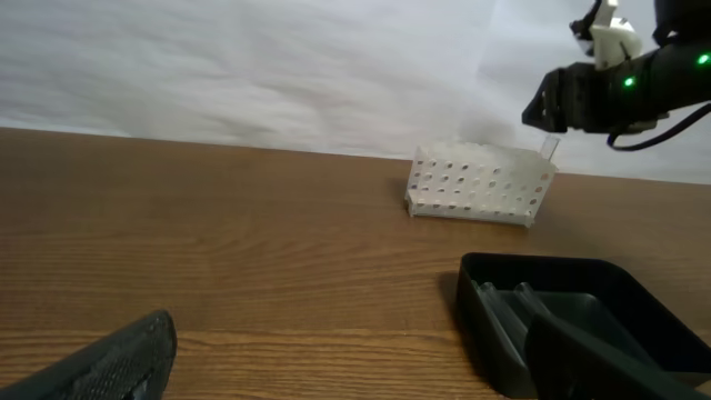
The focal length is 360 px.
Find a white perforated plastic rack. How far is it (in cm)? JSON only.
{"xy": [474, 181], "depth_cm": 47.9}
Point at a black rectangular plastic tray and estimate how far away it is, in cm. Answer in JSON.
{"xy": [593, 296], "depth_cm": 38.5}
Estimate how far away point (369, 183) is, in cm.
55.7
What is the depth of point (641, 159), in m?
0.712
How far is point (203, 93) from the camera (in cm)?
56.2
